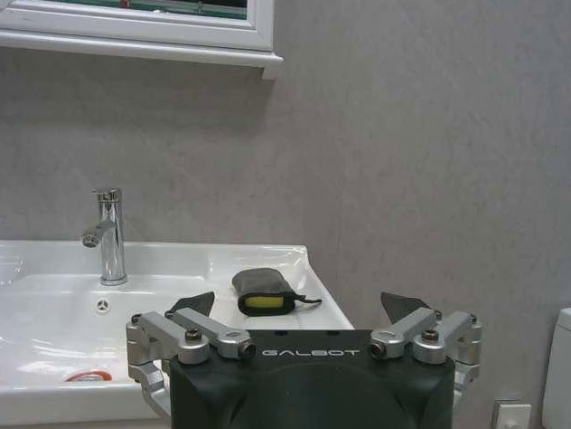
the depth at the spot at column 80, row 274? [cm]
about 74 cm
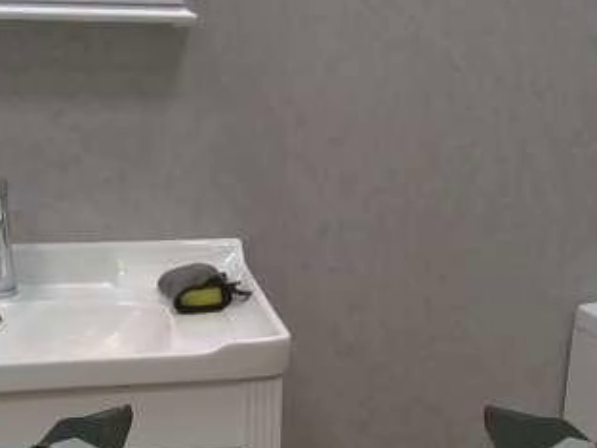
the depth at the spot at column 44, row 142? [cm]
about 125 cm
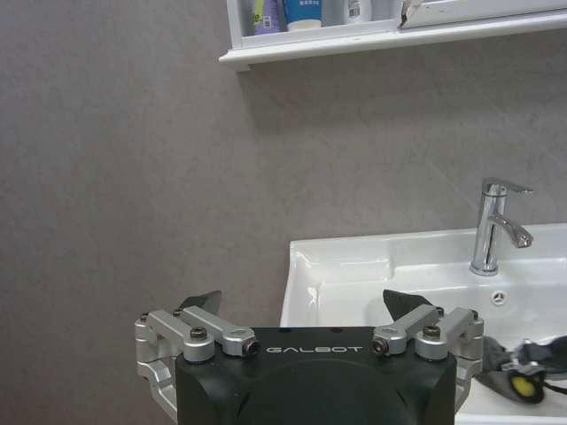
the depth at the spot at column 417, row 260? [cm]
about 75 cm
